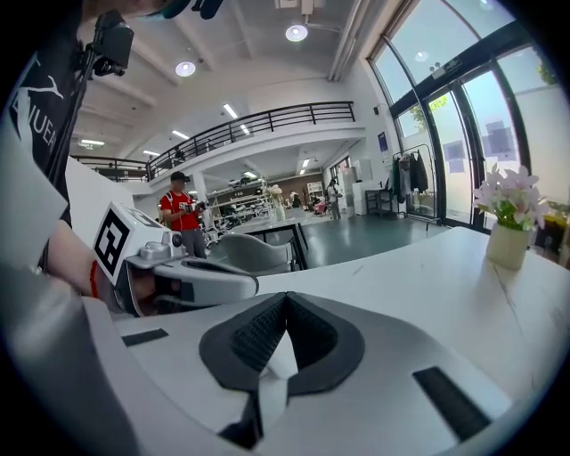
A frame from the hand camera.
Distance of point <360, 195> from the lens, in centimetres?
364.5
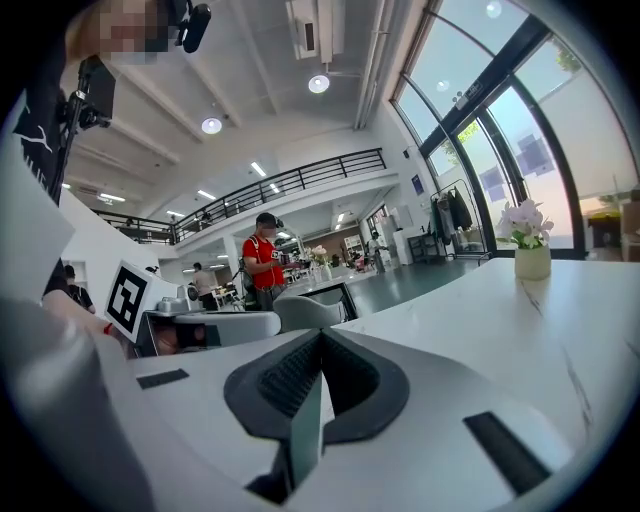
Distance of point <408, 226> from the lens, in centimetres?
395.9
